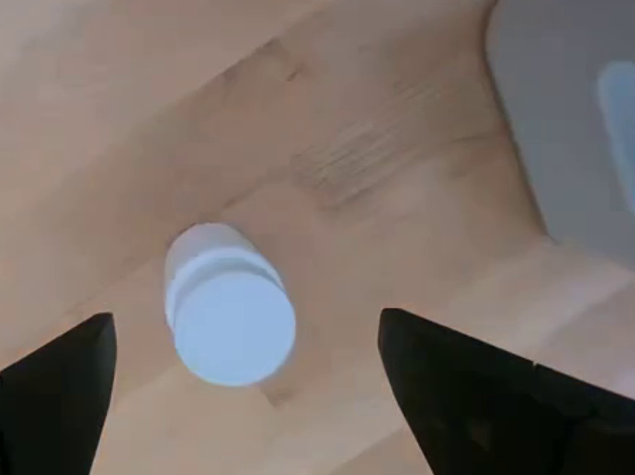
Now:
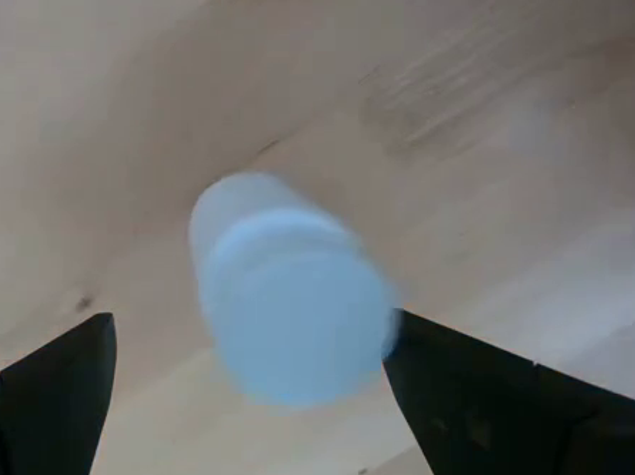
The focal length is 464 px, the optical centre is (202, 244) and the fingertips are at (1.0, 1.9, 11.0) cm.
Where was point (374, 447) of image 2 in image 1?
[320, 456]
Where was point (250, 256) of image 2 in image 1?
[198, 276]
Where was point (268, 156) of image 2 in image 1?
[229, 211]
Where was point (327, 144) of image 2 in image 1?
[272, 205]
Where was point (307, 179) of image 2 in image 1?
[258, 230]
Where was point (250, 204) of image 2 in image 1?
[207, 244]
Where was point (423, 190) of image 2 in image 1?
[348, 242]
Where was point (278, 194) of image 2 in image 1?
[231, 238]
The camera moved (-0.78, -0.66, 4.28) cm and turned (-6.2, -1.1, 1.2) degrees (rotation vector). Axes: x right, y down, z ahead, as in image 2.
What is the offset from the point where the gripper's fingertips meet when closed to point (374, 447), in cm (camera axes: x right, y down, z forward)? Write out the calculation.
In image 1: (320, 456)
Lens distortion: small
With the camera's turn undone = (320, 456) rotated by (6.2, 1.1, -1.2) degrees = (328, 396)
Parallax in y = 396 − 447 = -51 px
Pixels from centre = 396 − 244 = 152 px
Depth = (focal length × move down − pixels from centre × move ahead) ÷ parallax = (464 × (-0.66) − 152 × 4.28) ÷ (-51) = (-306.24 − 650.56) ÷ (-51) = -956.8 ÷ (-51) = 18.8 cm
Right of the camera ≈ 7.1 cm
Down from the camera ≈ 8.3 cm
Offset = (right, down, depth) − fingertips = (7.1, 8.3, 18.8) − (1.0, 1.9, 11.0) = (6.1, 6.4, 7.8) cm
Would the fingertips close on that exact spot? no
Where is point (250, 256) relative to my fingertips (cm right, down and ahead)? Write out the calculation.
In image 1: (198, 276)
Lens distortion: small
With the camera's turn undone = (198, 276) rotated by (6.2, 1.1, -1.2) degrees = (207, 226)
Parallax in x = 207 − 250 = -43 px
Pixels from centre = 207 − 202 = 5 px
Depth = (focal length × move right − pixels from centre × move ahead) ÷ parallax = (464 × (-0.78) − 5 × 4.28) ÷ (-43) = (-361.92 − 21.4) ÷ (-43) = -383.32 ÷ (-43) = 8.9 cm
Right of the camera = (x − centre x) × depth ÷ focal length = (250 − 202) × 8.9 ÷ 464 = 0.9 cm
Down from the camera = (y − centre y) × depth ÷ focal length = (256 − 244) × 8.9 ÷ 464 = 0.2 cm
Offset = (right, down, depth) − fingertips = (0.9, 0.2, 8.9) − (1.0, 1.9, 11.0) = (-0.1, -1.7, -2.1) cm
Would the fingertips close on that exact spot? no
